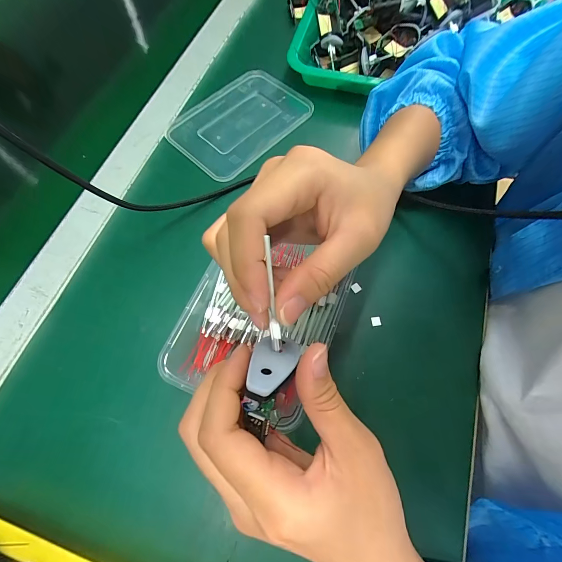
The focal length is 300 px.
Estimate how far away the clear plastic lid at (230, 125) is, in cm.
37.7
